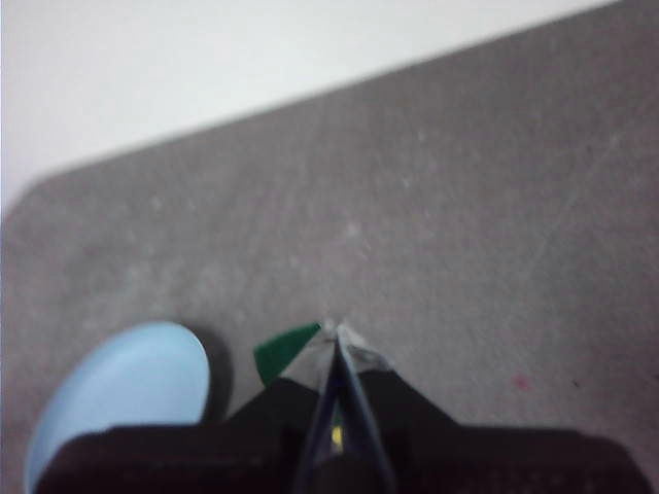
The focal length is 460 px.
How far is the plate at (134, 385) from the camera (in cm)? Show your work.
Actual size: about 19.8 cm
Opposite edges: (35, 429), (207, 357)
Apparent size = sqrt((207 - 35)^2 + (429 - 357)^2) = 186 px
Depth = focal length * actual size / apparent size = 460 * 19.8 / 186 = 49.0 cm
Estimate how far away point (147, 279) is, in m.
0.609
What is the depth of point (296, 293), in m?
0.494
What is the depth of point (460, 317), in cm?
40.2
